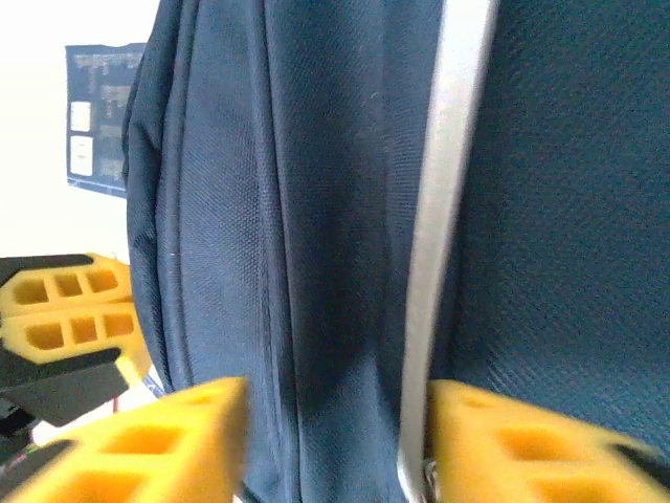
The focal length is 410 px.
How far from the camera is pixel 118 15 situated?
0.341 metres

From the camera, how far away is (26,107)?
0.423 m

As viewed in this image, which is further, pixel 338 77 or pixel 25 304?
pixel 25 304

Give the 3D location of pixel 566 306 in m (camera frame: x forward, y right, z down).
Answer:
(0.088, 0.050, 0.012)

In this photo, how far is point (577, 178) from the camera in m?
0.082

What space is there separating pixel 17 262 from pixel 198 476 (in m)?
0.139

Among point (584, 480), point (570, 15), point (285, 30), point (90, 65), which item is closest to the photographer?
point (584, 480)

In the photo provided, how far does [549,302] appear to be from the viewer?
0.292 feet

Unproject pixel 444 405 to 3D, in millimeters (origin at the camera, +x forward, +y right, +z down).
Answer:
(81, 22, 30)

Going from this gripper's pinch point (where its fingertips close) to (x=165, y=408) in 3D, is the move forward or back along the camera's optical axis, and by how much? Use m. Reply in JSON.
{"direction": "back", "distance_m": 0.019}

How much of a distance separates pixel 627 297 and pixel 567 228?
1.8 centimetres

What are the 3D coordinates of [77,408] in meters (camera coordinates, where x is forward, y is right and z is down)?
(0.168, -0.105, 0.065)

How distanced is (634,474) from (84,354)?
0.539 ft

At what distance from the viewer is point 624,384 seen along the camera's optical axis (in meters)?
0.086

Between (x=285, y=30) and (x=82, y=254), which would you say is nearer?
(x=285, y=30)

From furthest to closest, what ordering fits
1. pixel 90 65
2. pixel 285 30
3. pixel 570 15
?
pixel 90 65
pixel 285 30
pixel 570 15

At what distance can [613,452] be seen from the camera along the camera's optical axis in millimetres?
61

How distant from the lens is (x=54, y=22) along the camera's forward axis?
1.265 ft

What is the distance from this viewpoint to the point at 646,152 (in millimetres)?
77

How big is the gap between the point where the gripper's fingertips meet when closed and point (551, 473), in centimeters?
4.7

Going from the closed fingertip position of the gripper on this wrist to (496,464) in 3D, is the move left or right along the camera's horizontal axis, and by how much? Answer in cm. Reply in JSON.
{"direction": "right", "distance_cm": 2.2}

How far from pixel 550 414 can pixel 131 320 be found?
15.5cm

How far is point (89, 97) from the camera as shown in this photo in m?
0.364

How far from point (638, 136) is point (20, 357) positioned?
18.6 centimetres

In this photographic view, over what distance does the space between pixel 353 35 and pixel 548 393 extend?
0.322ft

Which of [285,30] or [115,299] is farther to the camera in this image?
[115,299]

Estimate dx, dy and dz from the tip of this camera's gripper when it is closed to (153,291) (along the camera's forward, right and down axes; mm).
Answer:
(67, -72, -18)
